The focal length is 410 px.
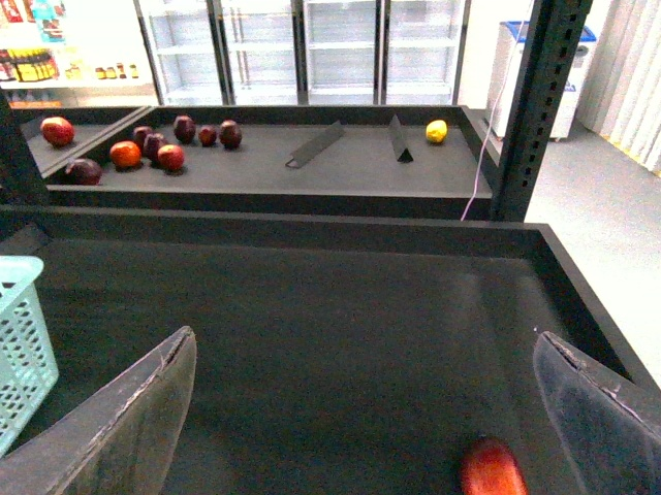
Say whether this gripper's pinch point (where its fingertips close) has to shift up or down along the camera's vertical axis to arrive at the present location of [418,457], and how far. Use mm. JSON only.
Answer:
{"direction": "down", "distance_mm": 217}

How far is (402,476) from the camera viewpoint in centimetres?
45.7

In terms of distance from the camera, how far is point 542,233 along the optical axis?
0.78 metres

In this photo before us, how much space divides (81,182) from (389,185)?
834mm

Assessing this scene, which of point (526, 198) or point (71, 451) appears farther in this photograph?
point (526, 198)

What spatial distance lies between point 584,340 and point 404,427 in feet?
1.02

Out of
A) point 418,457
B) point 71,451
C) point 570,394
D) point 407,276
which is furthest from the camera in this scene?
point 407,276

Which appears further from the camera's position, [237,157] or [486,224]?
[237,157]

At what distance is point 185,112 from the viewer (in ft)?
5.13

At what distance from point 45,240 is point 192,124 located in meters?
0.69

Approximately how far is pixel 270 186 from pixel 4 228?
61.1 centimetres

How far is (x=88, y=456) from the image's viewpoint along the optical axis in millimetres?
63

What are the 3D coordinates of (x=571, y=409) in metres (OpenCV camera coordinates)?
(0.051, 0.033, 0.086)

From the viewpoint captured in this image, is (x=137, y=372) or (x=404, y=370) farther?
(x=404, y=370)

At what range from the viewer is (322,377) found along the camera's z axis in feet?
1.91

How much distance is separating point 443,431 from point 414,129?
3.899 feet

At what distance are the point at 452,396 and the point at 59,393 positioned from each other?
0.53 metres

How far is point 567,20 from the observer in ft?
2.00

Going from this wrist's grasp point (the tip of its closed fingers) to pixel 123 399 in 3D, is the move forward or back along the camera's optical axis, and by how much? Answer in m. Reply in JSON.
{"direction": "back", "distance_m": 0.029}

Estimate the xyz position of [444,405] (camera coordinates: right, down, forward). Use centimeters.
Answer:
(14.9, 20.2, 53.8)

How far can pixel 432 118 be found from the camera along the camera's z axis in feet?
4.89

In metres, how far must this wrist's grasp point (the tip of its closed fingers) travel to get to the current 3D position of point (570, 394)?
0.05

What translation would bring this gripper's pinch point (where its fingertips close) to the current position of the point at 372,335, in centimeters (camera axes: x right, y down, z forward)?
(5.8, 11.0, 55.2)

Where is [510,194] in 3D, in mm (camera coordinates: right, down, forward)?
(351, -113, 799)

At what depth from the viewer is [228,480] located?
46.4cm

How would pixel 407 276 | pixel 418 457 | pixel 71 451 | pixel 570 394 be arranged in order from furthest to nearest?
pixel 407 276, pixel 418 457, pixel 570 394, pixel 71 451

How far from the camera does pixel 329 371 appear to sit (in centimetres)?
59.1
